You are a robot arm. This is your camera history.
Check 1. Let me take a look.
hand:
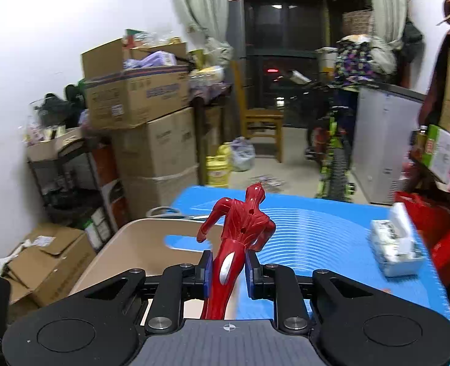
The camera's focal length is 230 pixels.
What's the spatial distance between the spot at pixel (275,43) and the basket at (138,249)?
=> 310.9 cm.
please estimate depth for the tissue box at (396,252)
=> 34.2 cm.
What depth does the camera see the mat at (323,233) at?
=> 48.7 cm.
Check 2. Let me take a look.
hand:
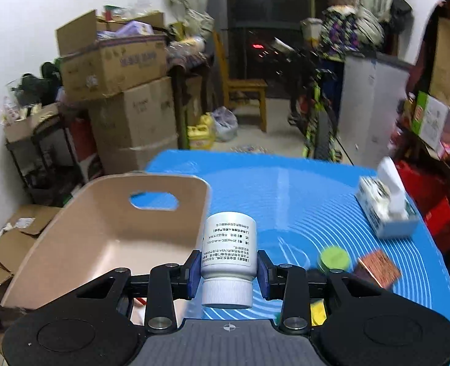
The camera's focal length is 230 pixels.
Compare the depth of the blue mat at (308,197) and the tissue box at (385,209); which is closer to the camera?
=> The tissue box.
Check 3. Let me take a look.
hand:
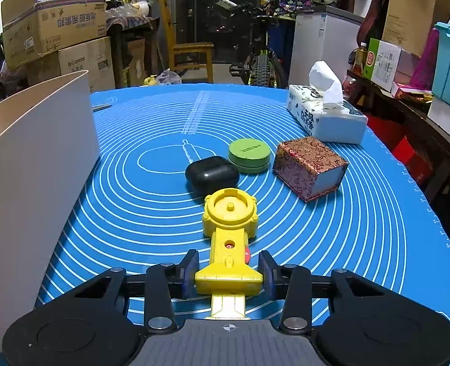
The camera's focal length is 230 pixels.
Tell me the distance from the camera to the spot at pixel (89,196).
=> 22.1 cm.
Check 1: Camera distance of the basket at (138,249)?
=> 37.7 cm.
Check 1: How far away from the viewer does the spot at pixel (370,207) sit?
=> 56.9 cm.
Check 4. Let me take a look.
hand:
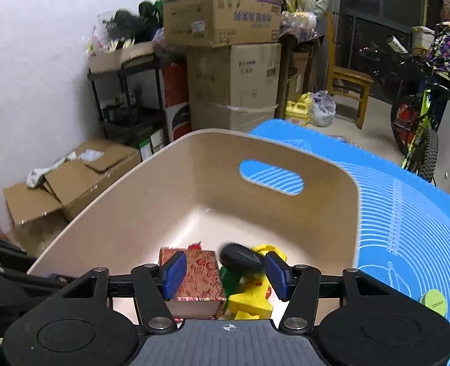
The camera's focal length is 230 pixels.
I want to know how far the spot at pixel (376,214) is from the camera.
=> 32.4 cm.
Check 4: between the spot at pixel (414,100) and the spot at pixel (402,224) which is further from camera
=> The spot at pixel (414,100).
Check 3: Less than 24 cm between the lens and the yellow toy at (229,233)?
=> Yes.
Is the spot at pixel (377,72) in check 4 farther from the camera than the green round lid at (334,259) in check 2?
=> Yes.
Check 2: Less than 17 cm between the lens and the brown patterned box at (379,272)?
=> No.
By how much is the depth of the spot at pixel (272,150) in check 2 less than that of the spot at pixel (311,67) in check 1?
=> 96.7 cm.
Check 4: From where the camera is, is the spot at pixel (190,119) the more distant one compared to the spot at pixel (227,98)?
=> Yes.
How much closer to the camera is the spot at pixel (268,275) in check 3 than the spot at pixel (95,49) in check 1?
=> 61.4 cm.
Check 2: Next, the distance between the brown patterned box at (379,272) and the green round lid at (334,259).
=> 7.3 cm.
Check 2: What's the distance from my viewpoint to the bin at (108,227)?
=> 35.3 cm.
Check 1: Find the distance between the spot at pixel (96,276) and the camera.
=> 27.8 cm.
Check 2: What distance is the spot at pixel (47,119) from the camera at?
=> 73.6 cm.
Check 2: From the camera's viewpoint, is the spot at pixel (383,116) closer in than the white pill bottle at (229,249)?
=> No.
